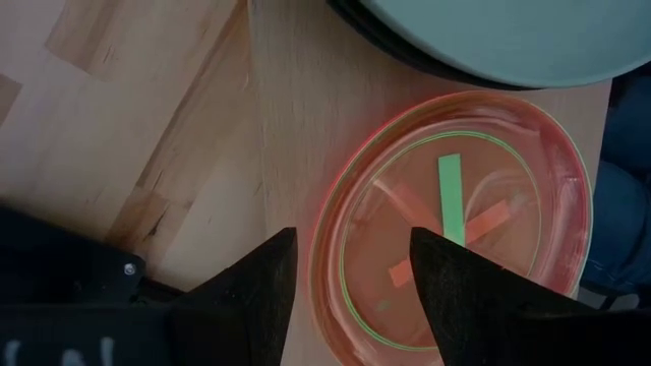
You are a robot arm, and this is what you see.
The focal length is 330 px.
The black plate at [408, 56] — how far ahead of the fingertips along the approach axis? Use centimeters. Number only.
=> 1.9
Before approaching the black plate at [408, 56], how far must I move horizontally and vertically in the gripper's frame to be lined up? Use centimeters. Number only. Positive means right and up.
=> +1.6, +5.9
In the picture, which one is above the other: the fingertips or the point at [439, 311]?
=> the fingertips
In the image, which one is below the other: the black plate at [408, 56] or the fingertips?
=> the fingertips
